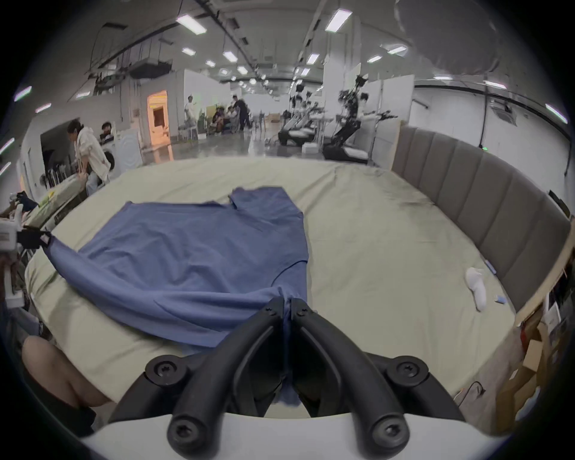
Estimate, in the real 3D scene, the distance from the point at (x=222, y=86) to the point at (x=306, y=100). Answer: 4.77 m
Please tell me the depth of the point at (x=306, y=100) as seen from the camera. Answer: 3.30 m
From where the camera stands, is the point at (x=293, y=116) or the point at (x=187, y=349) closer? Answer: the point at (x=187, y=349)
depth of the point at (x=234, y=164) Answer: 0.83 m
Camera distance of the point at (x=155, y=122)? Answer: 4.98 m
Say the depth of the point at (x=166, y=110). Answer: 4.72 m
